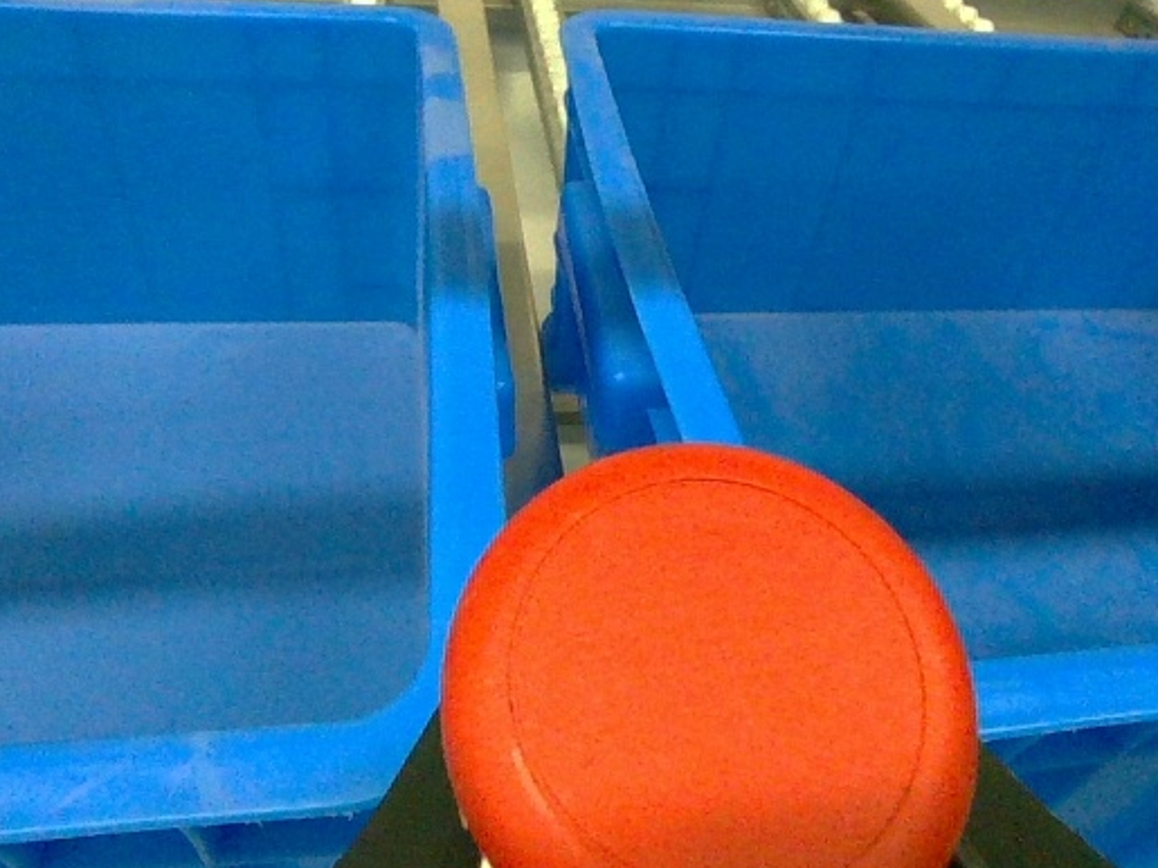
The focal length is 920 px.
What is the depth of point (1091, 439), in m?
0.47
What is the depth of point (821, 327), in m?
0.50
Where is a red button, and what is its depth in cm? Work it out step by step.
Location: (709, 709)
Opposite edges: (446, 689), (970, 689)
Size in the image = 970 − 446 = 524 px
True size ≈ 3.6 cm
Depth = focal length × true size / size in the image = 920 × 3.6 / 524 = 6.3 cm
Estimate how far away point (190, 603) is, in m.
0.35
